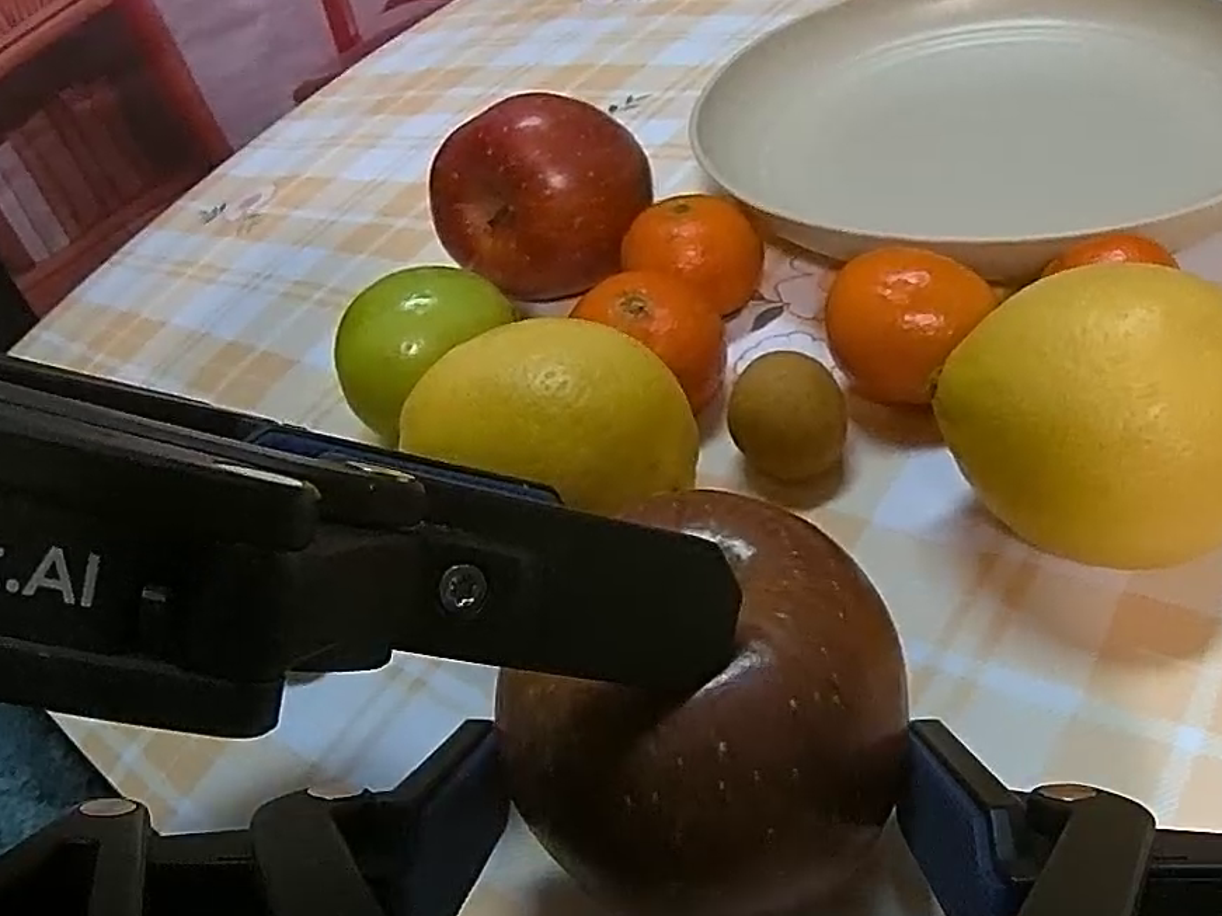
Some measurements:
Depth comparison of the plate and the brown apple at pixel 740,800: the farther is the plate.
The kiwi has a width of 1.0 inches.
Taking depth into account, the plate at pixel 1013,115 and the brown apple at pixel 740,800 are 10.6 inches apart.
